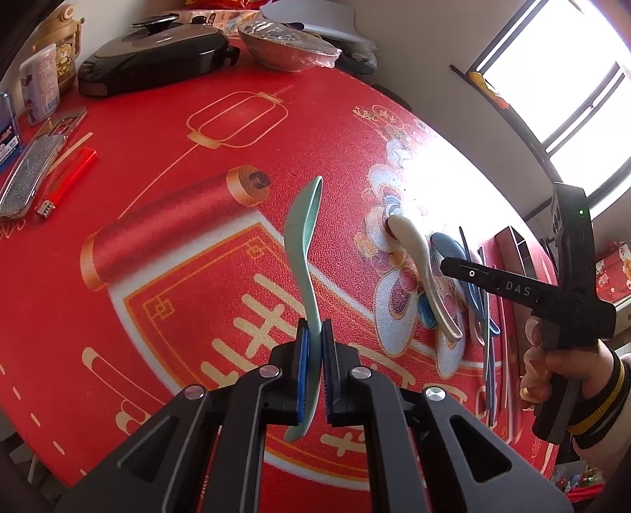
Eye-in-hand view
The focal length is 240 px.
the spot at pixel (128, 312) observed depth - 0.120 m
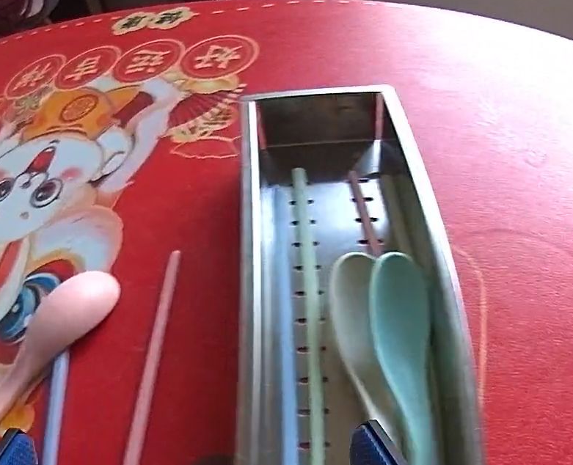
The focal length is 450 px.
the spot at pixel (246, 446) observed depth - 0.152 m
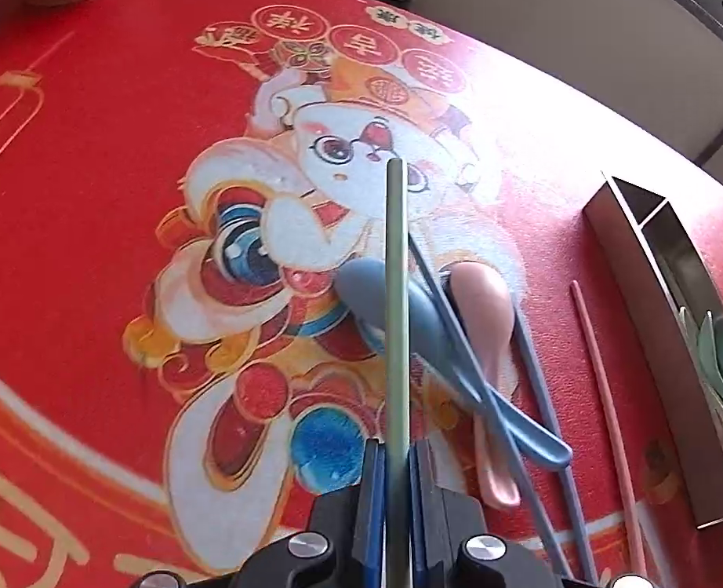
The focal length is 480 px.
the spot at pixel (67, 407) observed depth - 0.167 m
